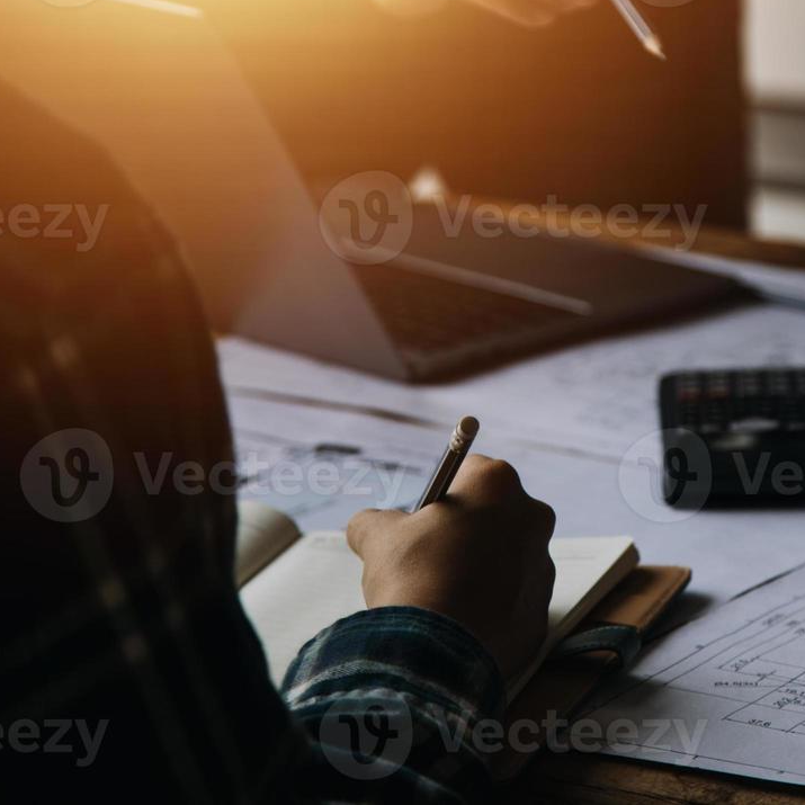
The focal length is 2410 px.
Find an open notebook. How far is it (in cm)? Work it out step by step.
Pixel: (337, 592)
Endpoints: (236, 582), (637, 565)
Span in the image = sqrt((637 - 236)**2 + (582 - 565)**2) = 401 px
Real span ~ 20.0 cm
Depth = focal length * real span / span in the image = 2410 * 20.0 / 401 = 120.2 cm
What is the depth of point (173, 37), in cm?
139.5
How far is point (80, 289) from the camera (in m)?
0.875
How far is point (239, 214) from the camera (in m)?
1.542
